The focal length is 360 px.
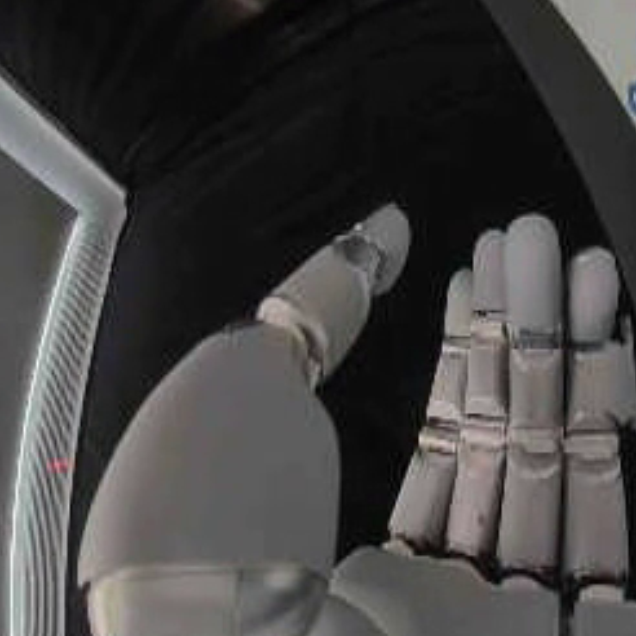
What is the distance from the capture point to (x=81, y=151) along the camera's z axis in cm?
142.4

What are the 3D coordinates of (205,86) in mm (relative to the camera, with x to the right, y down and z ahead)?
(-496, -787, 1372)

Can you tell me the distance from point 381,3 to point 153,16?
0.83 meters

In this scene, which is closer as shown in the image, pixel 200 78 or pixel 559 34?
pixel 559 34

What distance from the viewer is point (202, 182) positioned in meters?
1.33

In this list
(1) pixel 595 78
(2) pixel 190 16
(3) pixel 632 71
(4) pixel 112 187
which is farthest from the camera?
(4) pixel 112 187

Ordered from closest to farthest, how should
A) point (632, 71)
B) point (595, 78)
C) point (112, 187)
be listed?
point (632, 71) < point (595, 78) < point (112, 187)

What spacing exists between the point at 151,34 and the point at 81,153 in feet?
1.96

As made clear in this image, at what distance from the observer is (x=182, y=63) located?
1.27m

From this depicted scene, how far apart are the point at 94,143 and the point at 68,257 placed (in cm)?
45.6

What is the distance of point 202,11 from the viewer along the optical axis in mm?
1116

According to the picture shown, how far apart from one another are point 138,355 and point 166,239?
0.39 metres

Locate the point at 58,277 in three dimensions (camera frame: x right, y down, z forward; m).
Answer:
(-1.106, -0.149, 1.290)

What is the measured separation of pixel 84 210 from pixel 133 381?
0.77 meters

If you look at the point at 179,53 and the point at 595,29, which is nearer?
the point at 595,29

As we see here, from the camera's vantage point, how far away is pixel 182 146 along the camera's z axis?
1.57 metres

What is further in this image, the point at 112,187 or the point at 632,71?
the point at 112,187

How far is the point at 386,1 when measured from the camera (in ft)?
3.53

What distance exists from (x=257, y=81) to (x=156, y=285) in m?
0.79

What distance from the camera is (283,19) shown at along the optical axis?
3.940 feet

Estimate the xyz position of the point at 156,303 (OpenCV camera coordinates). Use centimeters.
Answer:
(-58.3, -4.7, 121.5)

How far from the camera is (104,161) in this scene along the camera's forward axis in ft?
5.01

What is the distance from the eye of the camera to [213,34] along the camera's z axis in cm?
120.0
